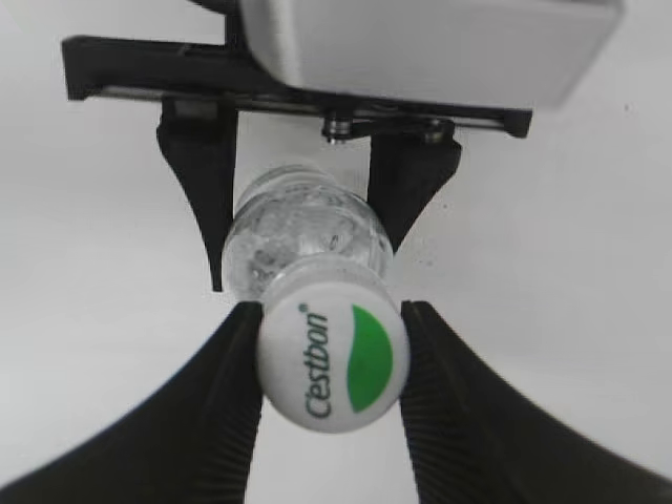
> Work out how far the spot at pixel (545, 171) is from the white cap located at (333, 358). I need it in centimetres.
22.8
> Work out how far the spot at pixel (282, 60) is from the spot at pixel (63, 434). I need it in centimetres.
26.8
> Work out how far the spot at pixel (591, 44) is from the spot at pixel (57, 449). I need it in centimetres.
30.8
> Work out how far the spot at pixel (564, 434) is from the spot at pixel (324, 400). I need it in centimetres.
4.2
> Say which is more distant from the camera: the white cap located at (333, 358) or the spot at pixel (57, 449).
spot at pixel (57, 449)
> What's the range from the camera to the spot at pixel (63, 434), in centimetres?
27.7
